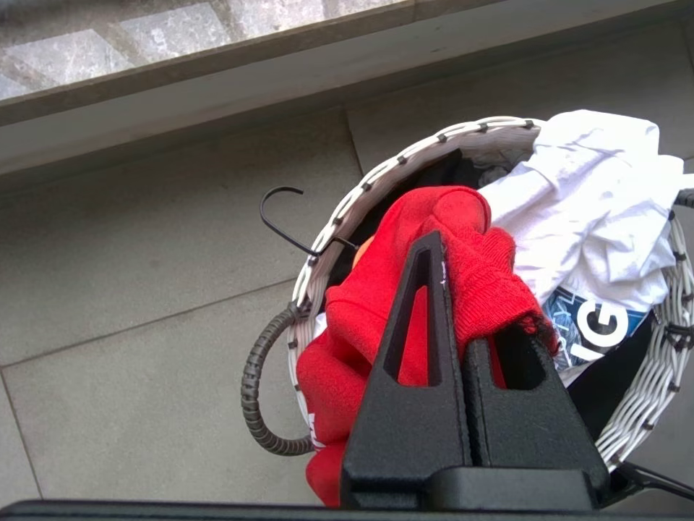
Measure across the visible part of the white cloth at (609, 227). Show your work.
Physical span ≈ 18.3 cm
Edges: (535, 142), (666, 293)
Span in pixels = √((666 − 535)² + (293 − 142)²) = 200 px
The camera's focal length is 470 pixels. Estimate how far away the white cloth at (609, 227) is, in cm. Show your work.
Depth = focal length × physical span / span in pixels = 470 × 18.3 / 200 = 43.0 cm
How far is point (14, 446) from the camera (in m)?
0.687
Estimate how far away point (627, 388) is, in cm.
44.5
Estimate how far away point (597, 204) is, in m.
0.401
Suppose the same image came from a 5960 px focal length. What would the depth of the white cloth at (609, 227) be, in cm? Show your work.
Depth = focal length × physical span / span in pixels = 5960 × 18.3 / 200 = 545.3 cm
